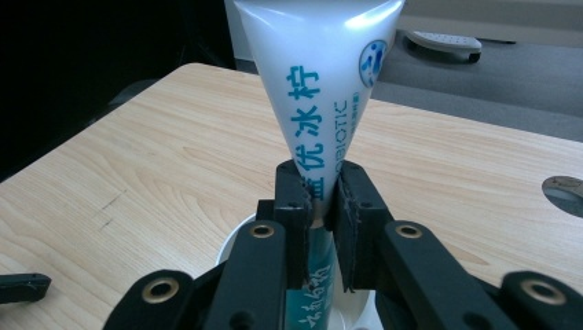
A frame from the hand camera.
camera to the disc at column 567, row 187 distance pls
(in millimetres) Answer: Close to 283 millimetres.
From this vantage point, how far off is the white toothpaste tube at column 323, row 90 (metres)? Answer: Its depth is about 0.068 metres.
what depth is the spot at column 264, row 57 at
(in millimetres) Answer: The depth is 68 millimetres.
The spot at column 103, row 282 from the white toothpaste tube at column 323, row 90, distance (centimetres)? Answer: I get 26.7 centimetres.
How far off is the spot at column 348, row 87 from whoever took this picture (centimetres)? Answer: 6.9 centimetres, roughly.
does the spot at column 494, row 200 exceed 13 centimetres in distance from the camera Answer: Yes.
